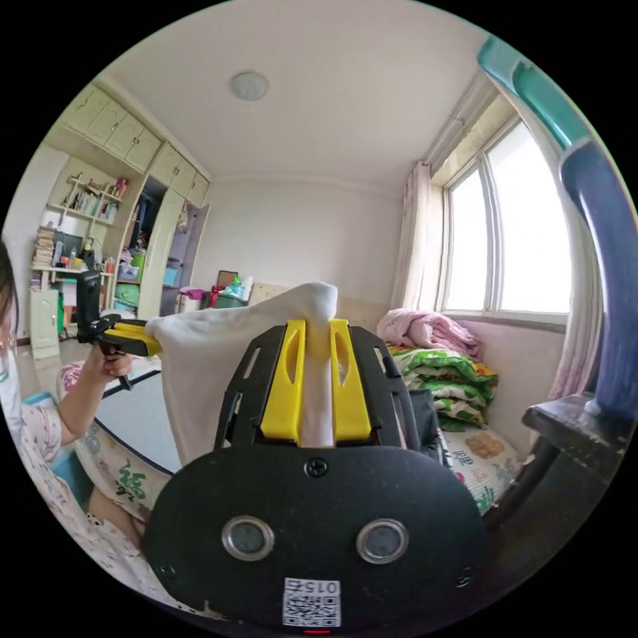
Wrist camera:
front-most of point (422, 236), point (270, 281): Point (422, 236)
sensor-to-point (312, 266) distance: 4.95 metres
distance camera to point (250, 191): 4.86 metres
